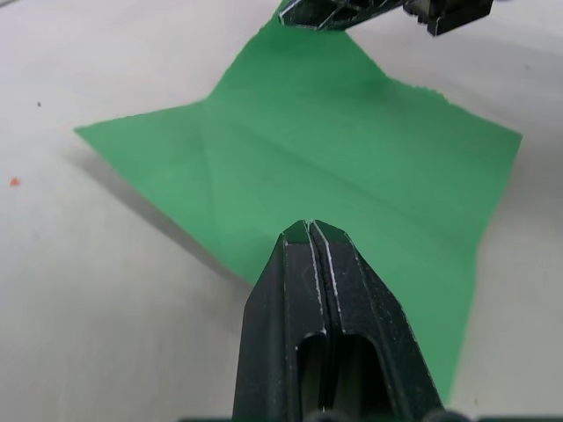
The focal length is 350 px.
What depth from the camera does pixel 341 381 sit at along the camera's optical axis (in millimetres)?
62

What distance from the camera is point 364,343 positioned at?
2.27 inches

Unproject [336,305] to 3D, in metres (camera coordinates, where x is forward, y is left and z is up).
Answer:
(0.062, -0.010, -0.017)

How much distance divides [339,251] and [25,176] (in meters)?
0.159

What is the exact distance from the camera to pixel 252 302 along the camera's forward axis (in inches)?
2.69

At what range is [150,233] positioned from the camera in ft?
0.466

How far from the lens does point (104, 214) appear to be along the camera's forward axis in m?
0.148

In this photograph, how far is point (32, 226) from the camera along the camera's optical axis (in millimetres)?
143

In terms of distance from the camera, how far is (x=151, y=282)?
13.2 centimetres

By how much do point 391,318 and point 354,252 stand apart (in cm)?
1.5

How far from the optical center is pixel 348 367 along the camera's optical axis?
0.061 m

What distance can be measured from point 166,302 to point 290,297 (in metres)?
0.082

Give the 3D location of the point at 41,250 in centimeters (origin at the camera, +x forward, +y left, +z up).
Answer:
(13.8, 9.6, -1.6)

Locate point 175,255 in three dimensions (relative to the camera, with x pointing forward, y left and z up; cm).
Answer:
(13.7, 4.2, -1.8)

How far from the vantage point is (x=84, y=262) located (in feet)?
0.445
